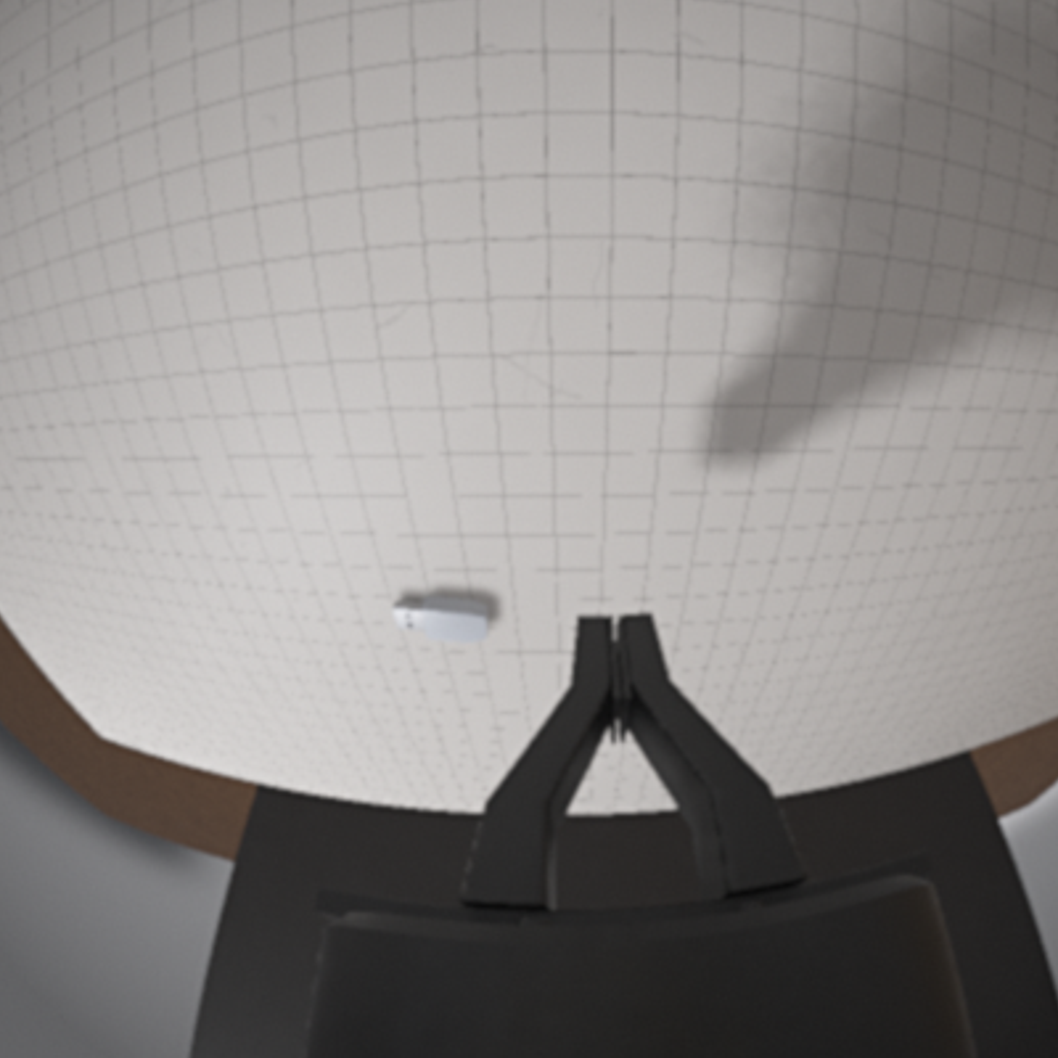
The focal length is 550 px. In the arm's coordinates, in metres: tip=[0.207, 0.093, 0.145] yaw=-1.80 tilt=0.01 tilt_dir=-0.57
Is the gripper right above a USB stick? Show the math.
USB stick: pixel (443, 617)
Where the gripper would land: (603, 528)
Gap right in the picture ~ -0.059 m
Gap up in the picture ~ -0.035 m
Picture right, in the arm's axes = (cos(yaw), sin(yaw)) = (cos(-1.80), sin(-1.80)) = (-0.227, -0.974)
Picture up, in the arm's axes = (-sin(yaw), cos(yaw)) = (0.974, -0.227)
Move = gap right * picture right + gap up * picture up = -0.059 * (-0.227, -0.974) + (-0.035) * (0.974, -0.227) = (-0.021, 0.065) m
Goal = tip + move = (0.207, 0.093) + (-0.021, 0.065) = (0.186, 0.158) m
Length of the move = sqrt((-0.021)**2 + 0.065**2) = 0.068 m
Lined up (within 0.02 m)? 0.068 >= 0.02, so no
